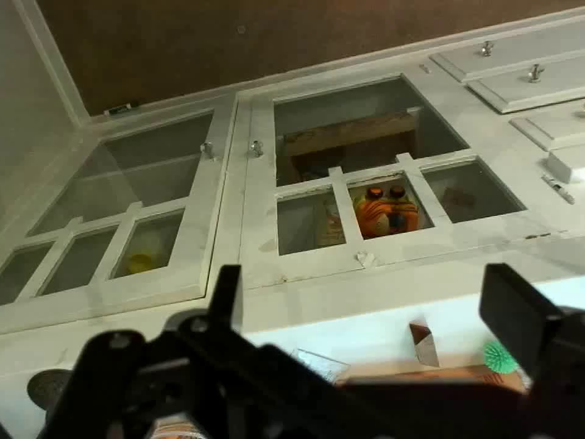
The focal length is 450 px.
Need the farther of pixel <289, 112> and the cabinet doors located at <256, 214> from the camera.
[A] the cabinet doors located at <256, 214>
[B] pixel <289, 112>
B
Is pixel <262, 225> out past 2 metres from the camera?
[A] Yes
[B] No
B
